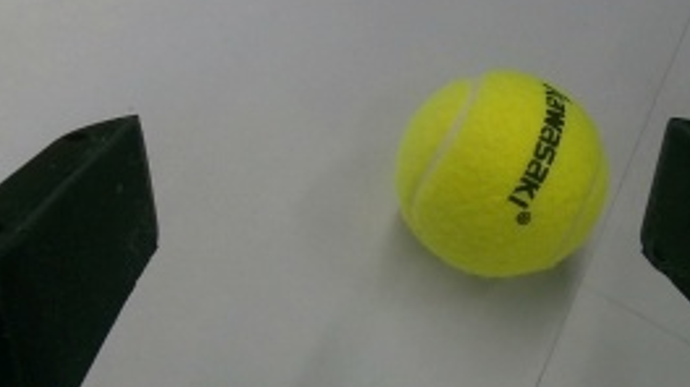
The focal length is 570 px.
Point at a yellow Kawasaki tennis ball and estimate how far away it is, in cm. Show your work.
Location: (503, 173)
Endpoints: (398, 173), (607, 173)
Size in pixels = 607 - 398 = 209 px
Real size ≈ 6.2 cm
Depth = focal length * real size / size in pixels = 570 * 6.2 / 209 = 16.9 cm
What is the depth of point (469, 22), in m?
0.28
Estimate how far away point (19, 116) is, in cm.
22.6
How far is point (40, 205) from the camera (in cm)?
6.9
